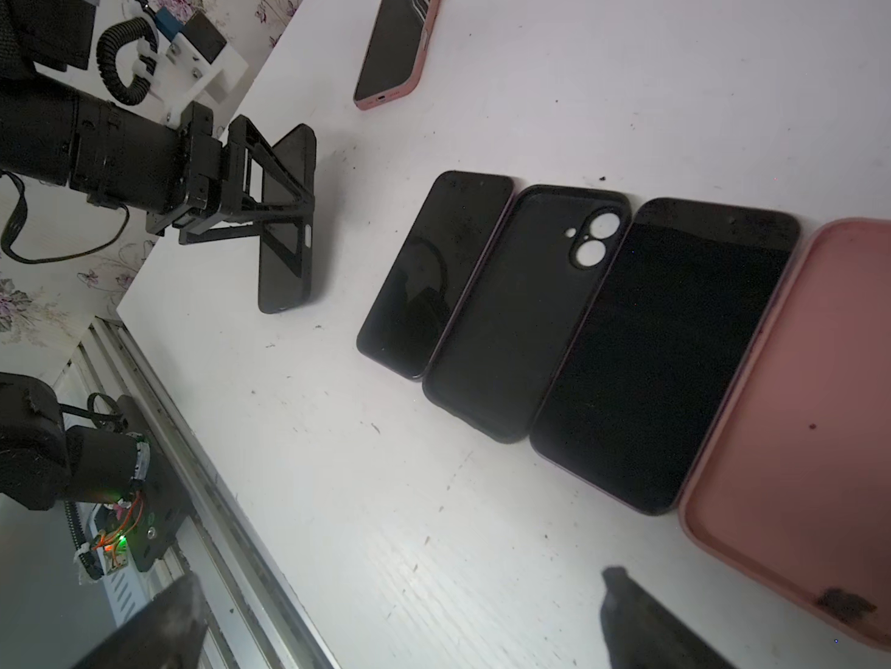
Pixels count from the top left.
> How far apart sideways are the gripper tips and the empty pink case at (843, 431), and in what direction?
18.0 centimeters to the right or so.
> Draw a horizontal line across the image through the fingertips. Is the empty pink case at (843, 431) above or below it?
In the image, the empty pink case at (843, 431) is above the fingertips.
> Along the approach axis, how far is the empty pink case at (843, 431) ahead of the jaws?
Around 7.5 centimeters to go.
